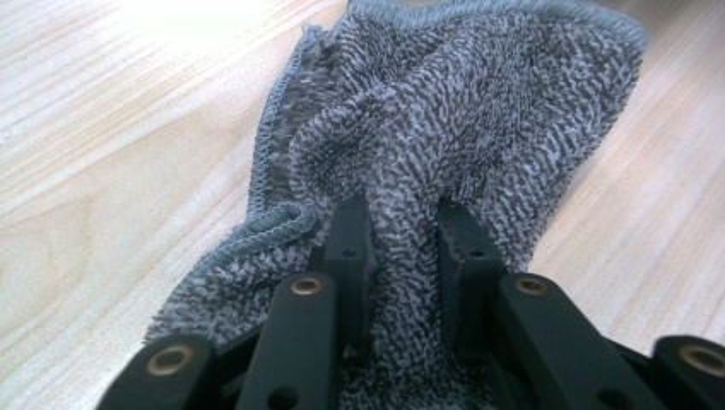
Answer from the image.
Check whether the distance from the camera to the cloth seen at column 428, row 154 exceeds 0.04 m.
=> yes
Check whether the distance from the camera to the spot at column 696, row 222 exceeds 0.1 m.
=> yes
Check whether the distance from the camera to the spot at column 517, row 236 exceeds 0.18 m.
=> no
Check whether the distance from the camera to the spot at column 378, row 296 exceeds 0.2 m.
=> no
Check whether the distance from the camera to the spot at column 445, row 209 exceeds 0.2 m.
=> no
